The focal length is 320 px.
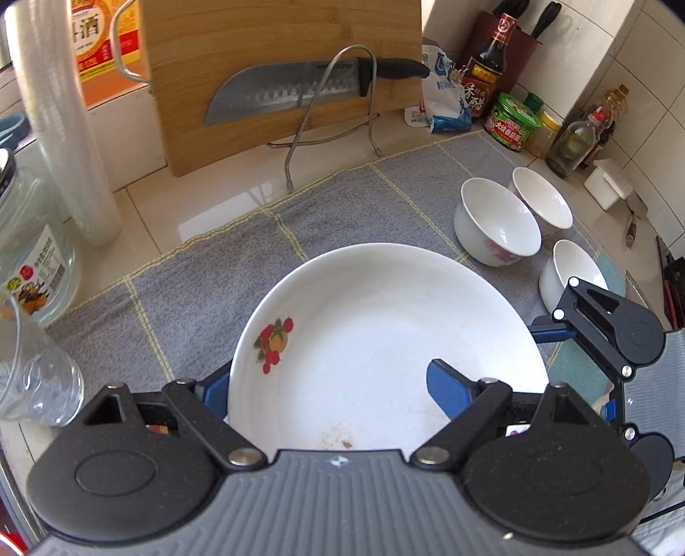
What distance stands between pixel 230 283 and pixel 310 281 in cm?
12.3

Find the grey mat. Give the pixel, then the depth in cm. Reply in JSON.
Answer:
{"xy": [205, 273], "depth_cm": 25.2}

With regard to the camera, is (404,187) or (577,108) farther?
(577,108)

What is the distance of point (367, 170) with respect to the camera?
1.211 ft

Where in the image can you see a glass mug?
(30, 372)

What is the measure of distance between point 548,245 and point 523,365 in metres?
0.325

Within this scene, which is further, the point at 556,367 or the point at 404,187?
the point at 404,187

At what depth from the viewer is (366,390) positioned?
0.156m

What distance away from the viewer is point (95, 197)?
0.209 metres

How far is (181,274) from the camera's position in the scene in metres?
0.245

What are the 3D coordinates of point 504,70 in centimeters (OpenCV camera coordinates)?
(32.1, -42.2, 45.2)

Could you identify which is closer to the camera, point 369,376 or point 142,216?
point 369,376

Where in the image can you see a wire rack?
(310,107)

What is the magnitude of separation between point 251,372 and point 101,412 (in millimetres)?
67

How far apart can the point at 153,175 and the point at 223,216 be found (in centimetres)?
11.2

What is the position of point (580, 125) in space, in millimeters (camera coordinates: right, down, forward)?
(489, -330, 447)

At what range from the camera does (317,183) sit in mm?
338

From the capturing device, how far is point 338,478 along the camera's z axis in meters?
0.055

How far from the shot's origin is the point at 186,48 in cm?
17.3

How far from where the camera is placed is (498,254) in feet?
0.968
